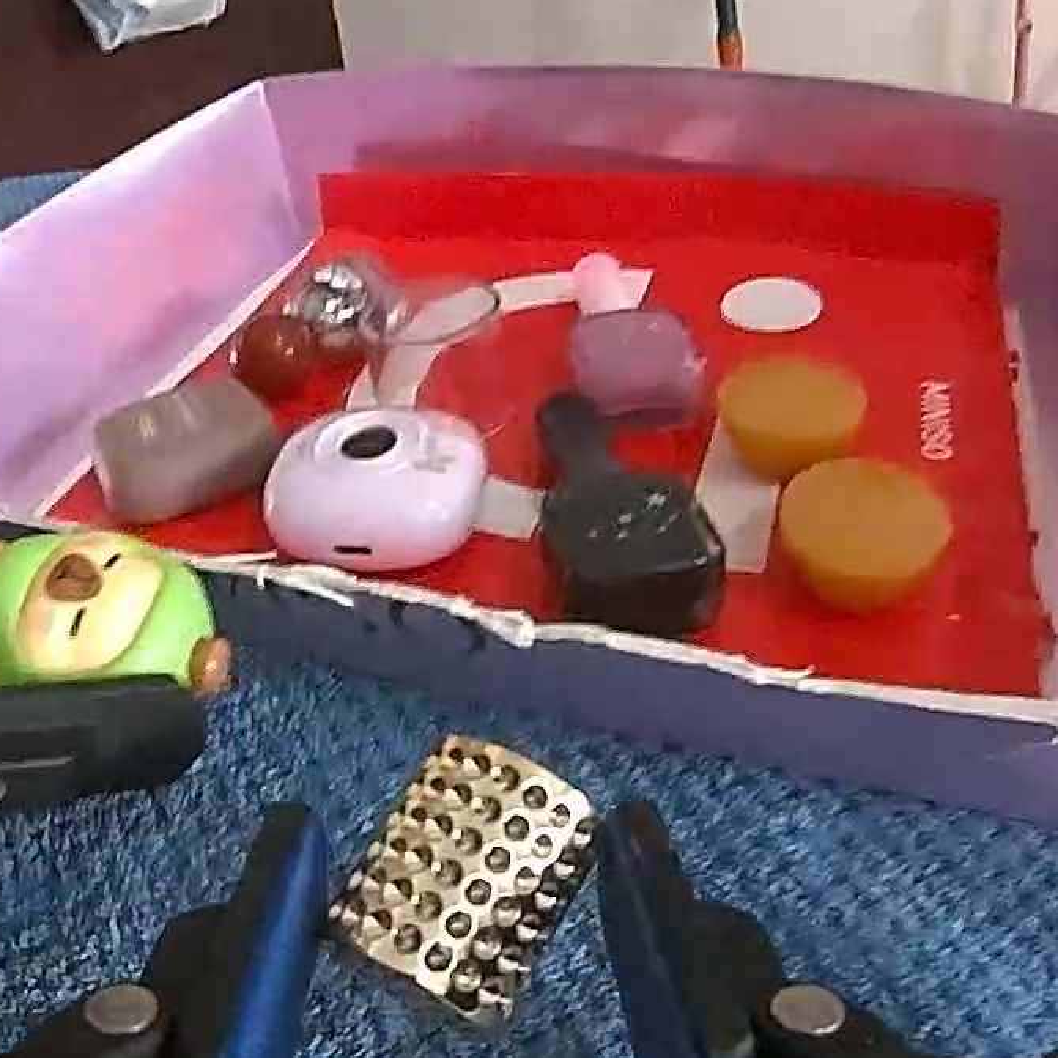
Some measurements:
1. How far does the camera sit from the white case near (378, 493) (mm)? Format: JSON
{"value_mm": 212}
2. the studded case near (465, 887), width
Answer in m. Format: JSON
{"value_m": 0.023}
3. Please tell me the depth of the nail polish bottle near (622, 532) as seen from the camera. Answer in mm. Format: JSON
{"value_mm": 197}
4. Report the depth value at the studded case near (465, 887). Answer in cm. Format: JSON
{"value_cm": 10.4}
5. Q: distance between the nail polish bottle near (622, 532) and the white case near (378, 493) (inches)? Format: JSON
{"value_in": 2.1}
